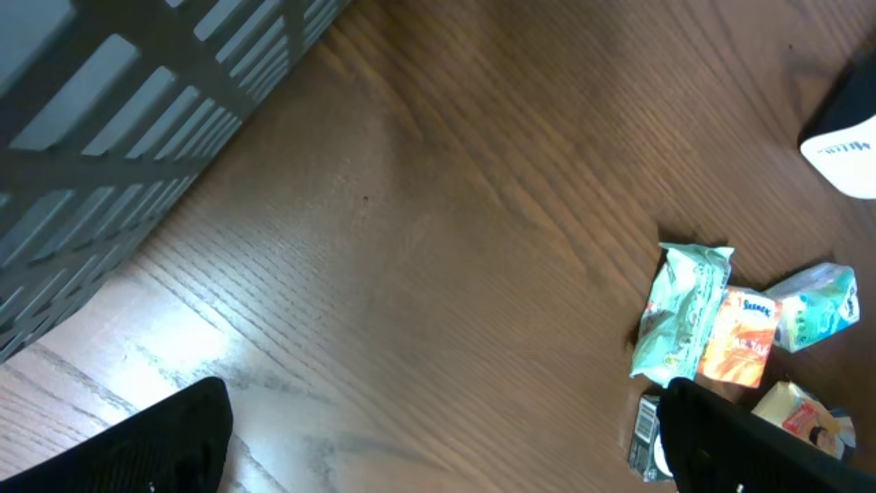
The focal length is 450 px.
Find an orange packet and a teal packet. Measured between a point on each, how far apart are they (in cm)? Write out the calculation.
Orange packet: pixel (749, 314), depth ≈ 34.8 cm
Teal packet: pixel (686, 296), depth ≈ 33.1 cm
Gap across the image ≈ 6.2 cm
Depth gap = 34.8 − 33.1 = 1.7 cm
Total distance = √(gap across the image² + depth gap²) = √(6.2² + 1.7²) = 6.4 cm
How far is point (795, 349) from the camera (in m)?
0.368
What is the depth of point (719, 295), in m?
0.334
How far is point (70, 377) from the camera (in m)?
0.269
